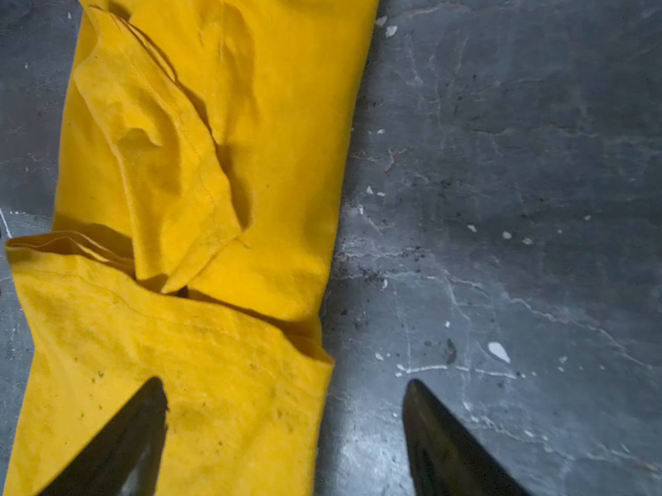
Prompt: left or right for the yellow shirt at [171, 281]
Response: left

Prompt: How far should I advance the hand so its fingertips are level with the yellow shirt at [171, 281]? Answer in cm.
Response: 8.1

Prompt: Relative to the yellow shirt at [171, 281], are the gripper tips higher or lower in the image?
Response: lower

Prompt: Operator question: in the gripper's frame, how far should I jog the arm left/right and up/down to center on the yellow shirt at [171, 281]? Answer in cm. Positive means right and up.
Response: (-6.6, -2.9)

